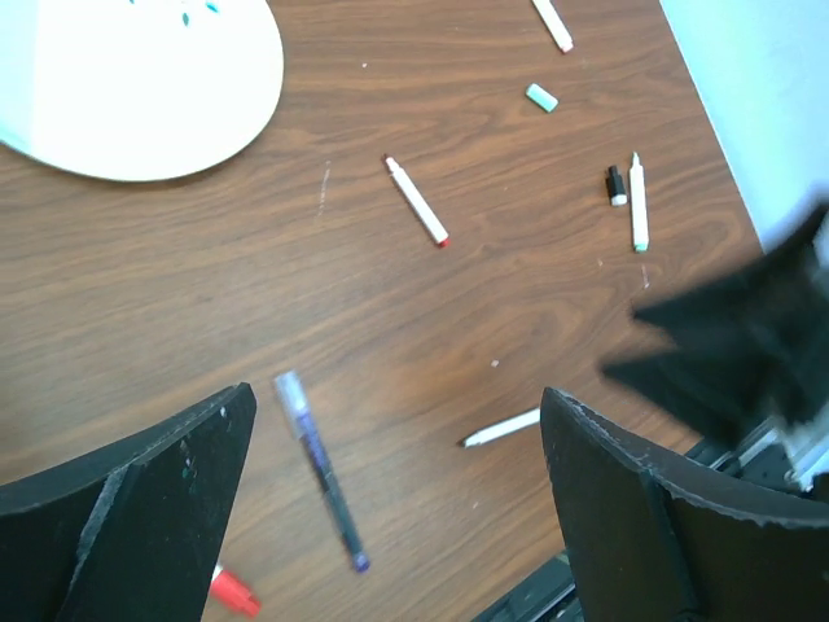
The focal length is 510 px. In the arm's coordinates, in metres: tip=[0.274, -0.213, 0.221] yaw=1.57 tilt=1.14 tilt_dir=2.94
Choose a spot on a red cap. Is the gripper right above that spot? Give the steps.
Red cap: at (228, 590)
Spot straight below the gripper: (280, 427)
Gap right in the image ≈ -0.025 m
Gap up in the image ≈ -0.093 m
Image right, in the arm's axes = (cos(yaw), sin(yaw)) = (cos(1.57), sin(1.57)) = (0.001, 1.000)
Image up, in the arm's axes = (-sin(yaw), cos(yaw)) = (-1.000, 0.001)
Move = gap right · image right + gap up · image up = -0.025 · (0.001, 1.000) + (-0.093) · (-1.000, 0.001) = (0.093, -0.025) m
Target = tip + move = (0.274, -0.213) + (0.093, -0.025) = (0.367, -0.238) m
Distance to move = √(0.093² + (-0.025)²) = 0.096 m
Lined up (within 0.02 m)? 0.096 ≥ 0.02, so no
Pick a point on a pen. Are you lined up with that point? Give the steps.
Pen: at (289, 388)
Spot straight below the gripper: (280, 427)
Gap right in the image ≈ 0.003 m
Gap up in the image ≈ 0.026 m
Image right, in the arm's axes = (cos(yaw), sin(yaw)) = (cos(1.57), sin(1.57)) = (0.001, 1.000)
Image up, in the arm's axes = (-sin(yaw), cos(yaw)) = (-1.000, 0.001)
Move = gap right · image right + gap up · image up = 0.003 · (0.001, 1.000) + 0.026 · (-1.000, 0.001) = (-0.026, 0.003) m
Target = tip + move = (0.274, -0.213) + (-0.026, 0.003) = (0.248, -0.210) m
Distance to move = √((-0.026)² + 0.003²) = 0.026 m
Lined up (within 0.02 m)? 0.026 ≥ 0.02, so no
